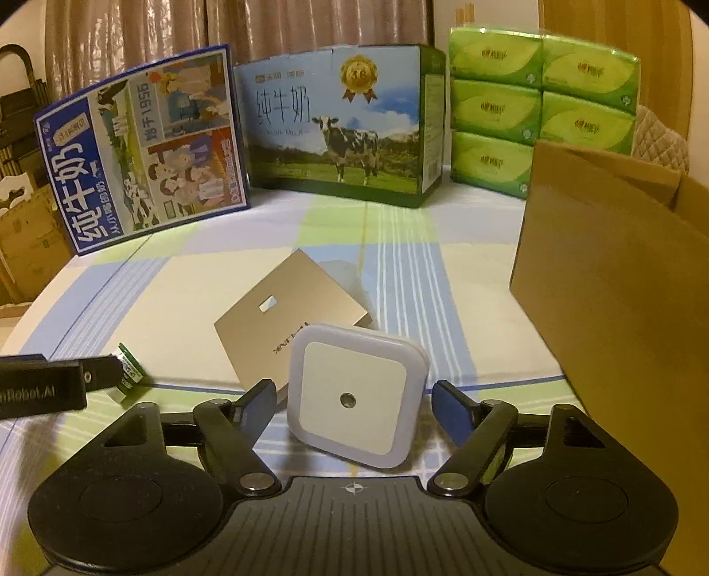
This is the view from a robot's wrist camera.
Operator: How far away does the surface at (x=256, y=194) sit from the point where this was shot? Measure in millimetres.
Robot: approx. 449 millimetres
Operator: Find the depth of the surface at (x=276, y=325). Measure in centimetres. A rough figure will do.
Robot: approx. 20 centimetres
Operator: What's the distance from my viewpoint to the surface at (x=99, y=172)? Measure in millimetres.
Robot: approx. 300 millimetres
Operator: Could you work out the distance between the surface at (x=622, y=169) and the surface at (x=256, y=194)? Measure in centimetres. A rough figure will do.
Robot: approx. 45 centimetres
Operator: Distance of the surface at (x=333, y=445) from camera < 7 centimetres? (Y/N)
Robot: N
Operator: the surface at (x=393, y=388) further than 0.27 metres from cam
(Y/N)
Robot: N
